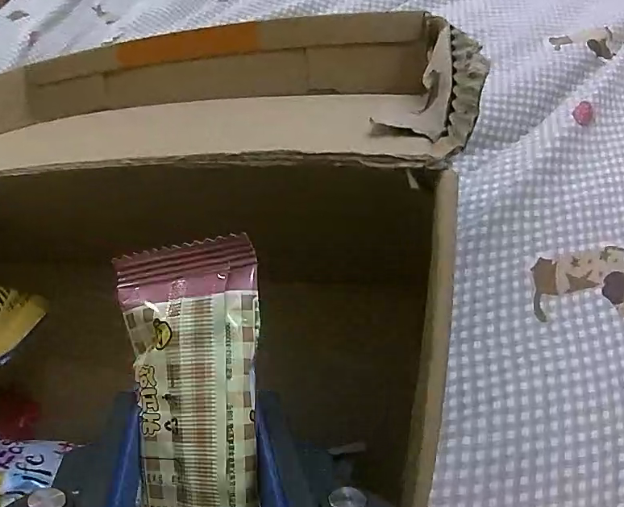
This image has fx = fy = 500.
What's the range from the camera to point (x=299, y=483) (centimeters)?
That's 8.2 cm.

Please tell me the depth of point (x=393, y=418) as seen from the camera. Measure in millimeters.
Close to 186 mm.

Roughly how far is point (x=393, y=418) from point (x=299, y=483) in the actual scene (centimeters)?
About 11.1 cm.

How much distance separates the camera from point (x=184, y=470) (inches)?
I'd estimate 3.6 in.

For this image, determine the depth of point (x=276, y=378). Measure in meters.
Maybe 0.201 m.

